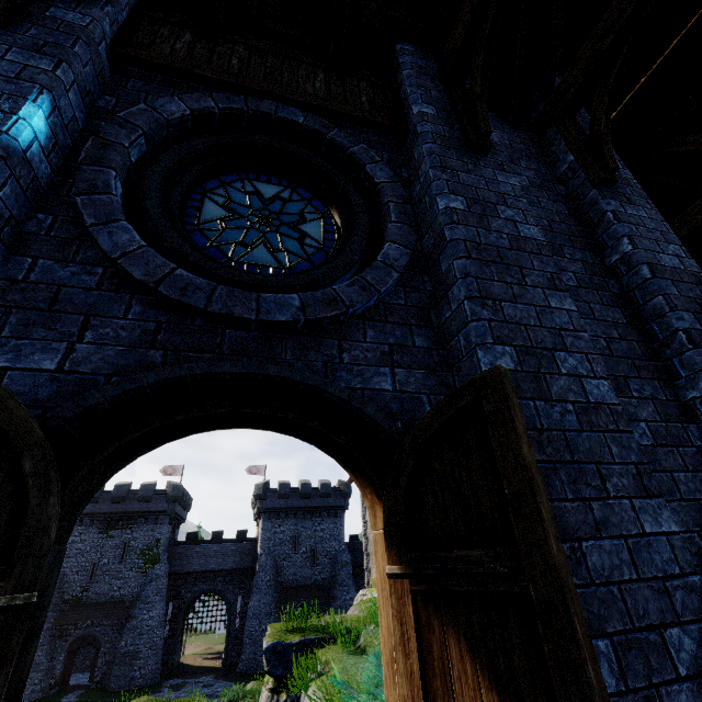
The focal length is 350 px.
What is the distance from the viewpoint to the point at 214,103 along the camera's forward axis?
3.19 m

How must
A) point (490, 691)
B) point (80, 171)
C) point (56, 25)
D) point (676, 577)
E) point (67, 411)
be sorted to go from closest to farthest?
point (490, 691), point (67, 411), point (676, 577), point (80, 171), point (56, 25)

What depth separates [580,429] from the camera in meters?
2.09

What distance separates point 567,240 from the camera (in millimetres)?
3691

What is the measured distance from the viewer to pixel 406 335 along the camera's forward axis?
260 centimetres

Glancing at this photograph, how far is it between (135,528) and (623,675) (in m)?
46.3

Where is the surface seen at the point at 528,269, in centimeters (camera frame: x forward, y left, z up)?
(275, -139, 64)

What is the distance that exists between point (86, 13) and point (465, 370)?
13.6 feet

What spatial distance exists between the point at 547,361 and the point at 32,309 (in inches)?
122

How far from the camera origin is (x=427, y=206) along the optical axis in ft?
10.3

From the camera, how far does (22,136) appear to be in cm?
212

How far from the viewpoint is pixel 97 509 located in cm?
3659

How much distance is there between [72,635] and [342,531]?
87.8 ft

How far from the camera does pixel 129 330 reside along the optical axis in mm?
2059

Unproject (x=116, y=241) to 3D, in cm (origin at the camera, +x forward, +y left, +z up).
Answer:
(219, 146, 68)

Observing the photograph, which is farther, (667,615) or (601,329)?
(601,329)

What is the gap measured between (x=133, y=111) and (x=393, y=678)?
4.25 m

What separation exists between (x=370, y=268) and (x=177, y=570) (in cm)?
4755

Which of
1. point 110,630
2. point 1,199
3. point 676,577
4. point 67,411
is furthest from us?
point 110,630

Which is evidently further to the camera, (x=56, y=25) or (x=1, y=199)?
(x=56, y=25)

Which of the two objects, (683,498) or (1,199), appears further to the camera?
(683,498)

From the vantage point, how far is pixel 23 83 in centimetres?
228

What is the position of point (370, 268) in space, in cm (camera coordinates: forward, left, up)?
(269, -15, 63)
